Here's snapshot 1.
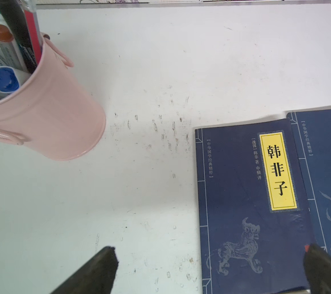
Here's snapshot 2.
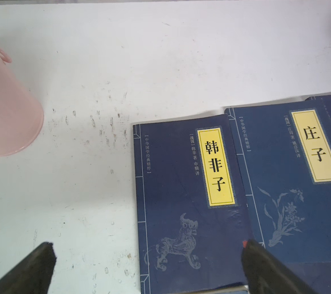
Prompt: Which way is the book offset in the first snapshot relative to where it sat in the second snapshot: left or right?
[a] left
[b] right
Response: b

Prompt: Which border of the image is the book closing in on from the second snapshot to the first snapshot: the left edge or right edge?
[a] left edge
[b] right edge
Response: b

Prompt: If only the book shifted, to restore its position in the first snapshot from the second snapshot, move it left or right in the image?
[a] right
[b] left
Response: a

